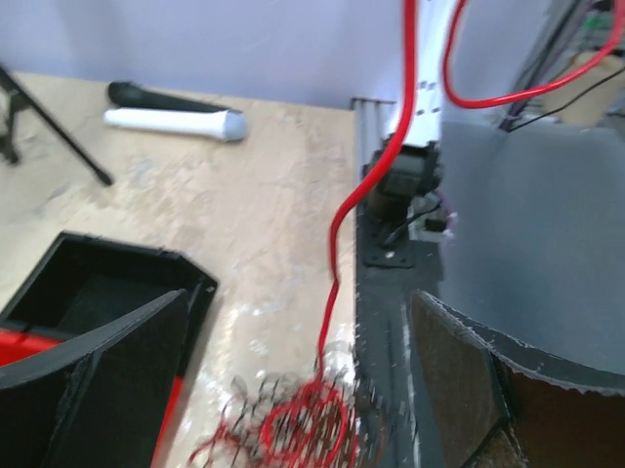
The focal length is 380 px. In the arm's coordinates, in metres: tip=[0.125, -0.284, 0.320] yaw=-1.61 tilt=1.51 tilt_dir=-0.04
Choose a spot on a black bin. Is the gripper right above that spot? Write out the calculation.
Black bin: at (88, 283)
Spot straight below the gripper: (287, 443)
Offset right in the image ≈ -0.257 m
Offset up in the image ≈ 0.175 m
Image right, in the arm's axes = (cos(yaw), sin(yaw)) = (cos(-1.61), sin(-1.61)) = (-0.039, -0.999)
Image up, in the arm's axes = (-sin(yaw), cos(yaw)) = (0.999, -0.039)
Move = offset right × image right + offset up × image up = -0.257 × (-0.039, -0.999) + 0.175 × (0.999, -0.039) = (0.185, 0.250) m
Goal = tip + move = (0.125, -0.284) + (0.185, 0.250) = (0.310, -0.034) m
Distance to move = √(0.185² + 0.250²) = 0.311 m
Lined up (within 0.02 m)? 0.311 ≥ 0.02, so no
